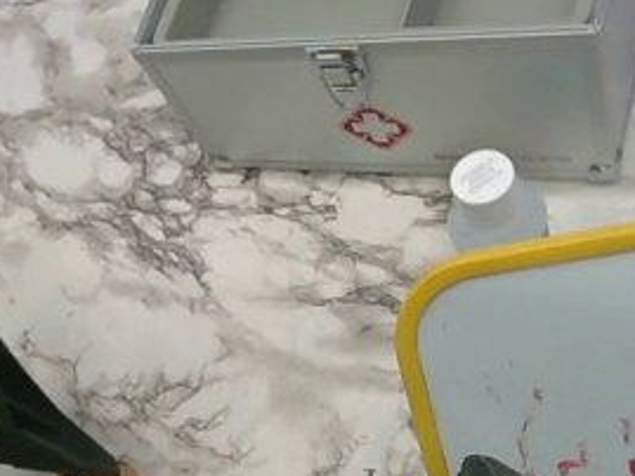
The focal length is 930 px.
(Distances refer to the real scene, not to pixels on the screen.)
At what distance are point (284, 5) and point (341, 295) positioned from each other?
0.173m

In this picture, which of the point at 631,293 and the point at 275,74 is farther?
the point at 275,74

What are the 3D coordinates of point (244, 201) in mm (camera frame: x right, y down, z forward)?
(-48, -23, 605)

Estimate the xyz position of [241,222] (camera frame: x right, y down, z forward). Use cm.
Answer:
(-4.9, -0.9, 59.6)

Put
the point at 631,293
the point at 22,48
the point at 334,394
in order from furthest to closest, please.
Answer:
the point at 22,48 → the point at 334,394 → the point at 631,293

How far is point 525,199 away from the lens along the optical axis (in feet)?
1.435

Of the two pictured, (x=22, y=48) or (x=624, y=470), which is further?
(x=22, y=48)

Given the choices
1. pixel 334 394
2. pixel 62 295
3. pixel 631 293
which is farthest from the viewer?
pixel 62 295

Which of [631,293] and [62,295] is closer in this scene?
[631,293]

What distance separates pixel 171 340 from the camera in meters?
0.568

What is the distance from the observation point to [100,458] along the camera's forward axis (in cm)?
45.6

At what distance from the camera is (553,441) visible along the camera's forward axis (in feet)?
0.858

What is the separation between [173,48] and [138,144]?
0.160 meters

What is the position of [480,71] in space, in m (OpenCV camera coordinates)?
(0.077, -0.078, 0.468)

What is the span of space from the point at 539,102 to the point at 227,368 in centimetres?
22.4

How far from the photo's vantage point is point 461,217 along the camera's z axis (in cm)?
44.5

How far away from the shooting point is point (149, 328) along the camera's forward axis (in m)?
0.578

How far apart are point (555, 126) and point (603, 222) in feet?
0.201

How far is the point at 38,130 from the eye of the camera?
0.711m

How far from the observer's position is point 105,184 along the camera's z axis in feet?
2.153

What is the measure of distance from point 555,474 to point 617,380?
1.34 inches

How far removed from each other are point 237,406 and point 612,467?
0.978 feet

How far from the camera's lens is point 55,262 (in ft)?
2.085
